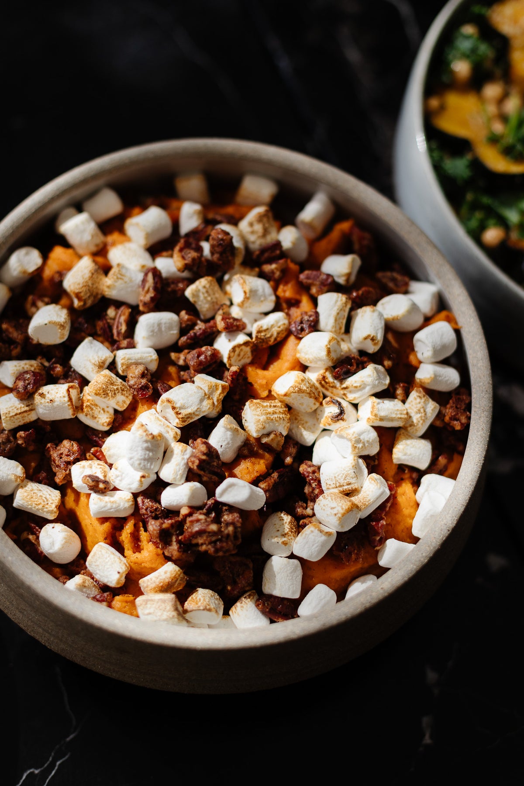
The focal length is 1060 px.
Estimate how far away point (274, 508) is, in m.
0.31
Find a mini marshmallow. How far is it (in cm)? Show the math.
Pixel: (184, 404)
Opposite edges: (156, 409), (212, 399)
Size in the image = √((212 - 156)² + (409 - 399)²) = 57 px
True size ≈ 1.6 cm
Distance = focal length × true size / size in the image = 1060 × 1.6 / 57 = 29.8 cm
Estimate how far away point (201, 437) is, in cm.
30.6
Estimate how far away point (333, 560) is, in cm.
30.2
